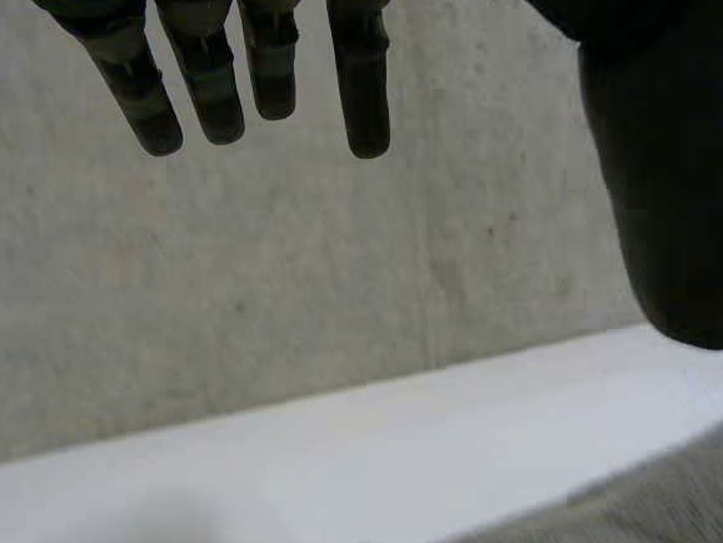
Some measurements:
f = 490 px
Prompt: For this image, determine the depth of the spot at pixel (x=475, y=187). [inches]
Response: The spot at pixel (x=475, y=187) lies at roughly 28.6 inches from the camera.

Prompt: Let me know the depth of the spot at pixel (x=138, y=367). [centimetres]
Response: The estimated depth of the spot at pixel (x=138, y=367) from the camera is 51.4 centimetres.

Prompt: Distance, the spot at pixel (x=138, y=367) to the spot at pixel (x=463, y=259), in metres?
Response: In the real scene, the spot at pixel (x=138, y=367) and the spot at pixel (x=463, y=259) are separated by 0.468 metres, point to point.

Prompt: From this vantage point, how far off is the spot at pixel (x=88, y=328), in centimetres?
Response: Relative to the camera, the spot at pixel (x=88, y=328) sits at a depth of 48.9 centimetres.

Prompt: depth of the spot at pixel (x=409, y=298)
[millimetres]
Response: The spot at pixel (x=409, y=298) has a depth from the camera of 719 millimetres.

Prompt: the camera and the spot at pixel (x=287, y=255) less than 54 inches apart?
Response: Yes

